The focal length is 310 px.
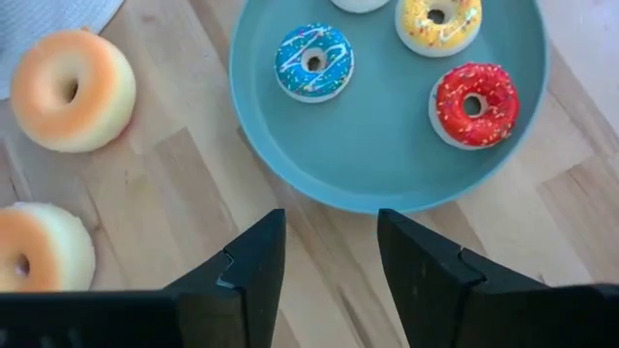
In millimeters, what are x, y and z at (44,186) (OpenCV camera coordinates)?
(-194, 11, 230)

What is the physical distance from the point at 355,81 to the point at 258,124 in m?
0.068

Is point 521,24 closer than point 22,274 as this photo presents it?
Yes

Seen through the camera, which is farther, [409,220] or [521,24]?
[521,24]

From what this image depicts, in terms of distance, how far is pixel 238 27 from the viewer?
199mm

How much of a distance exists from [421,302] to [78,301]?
2.78 inches

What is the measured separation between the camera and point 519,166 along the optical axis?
19.1 centimetres

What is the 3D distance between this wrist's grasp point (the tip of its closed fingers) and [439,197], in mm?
97

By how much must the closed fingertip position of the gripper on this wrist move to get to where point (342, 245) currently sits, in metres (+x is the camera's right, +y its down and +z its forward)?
(0.012, 0.028, 0.093)

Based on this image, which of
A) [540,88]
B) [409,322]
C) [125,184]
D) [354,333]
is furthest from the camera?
[125,184]

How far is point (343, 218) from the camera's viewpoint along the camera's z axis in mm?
202

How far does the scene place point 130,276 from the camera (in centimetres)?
21.8

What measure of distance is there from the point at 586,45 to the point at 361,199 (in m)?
0.166

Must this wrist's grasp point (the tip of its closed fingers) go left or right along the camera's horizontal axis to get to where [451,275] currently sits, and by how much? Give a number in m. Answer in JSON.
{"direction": "right", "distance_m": 0.019}

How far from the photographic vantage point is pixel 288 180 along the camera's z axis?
0.192 m

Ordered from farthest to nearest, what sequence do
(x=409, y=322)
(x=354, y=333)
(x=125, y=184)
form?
1. (x=125, y=184)
2. (x=354, y=333)
3. (x=409, y=322)

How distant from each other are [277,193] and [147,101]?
0.380 feet

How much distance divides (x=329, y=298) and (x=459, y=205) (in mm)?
100

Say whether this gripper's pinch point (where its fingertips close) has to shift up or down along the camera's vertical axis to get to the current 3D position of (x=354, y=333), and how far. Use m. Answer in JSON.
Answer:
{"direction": "down", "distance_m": 0.083}

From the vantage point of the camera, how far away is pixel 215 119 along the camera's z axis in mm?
217

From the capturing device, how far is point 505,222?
190mm

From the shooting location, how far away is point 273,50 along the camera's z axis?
209 mm

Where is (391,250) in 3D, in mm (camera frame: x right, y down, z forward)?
(25, 24, 94)

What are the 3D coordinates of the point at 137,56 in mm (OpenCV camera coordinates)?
(-123, -84, 227)

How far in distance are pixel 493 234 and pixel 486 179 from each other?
40 mm

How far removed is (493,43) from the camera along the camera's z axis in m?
0.190

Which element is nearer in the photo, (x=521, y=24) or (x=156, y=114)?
(x=521, y=24)
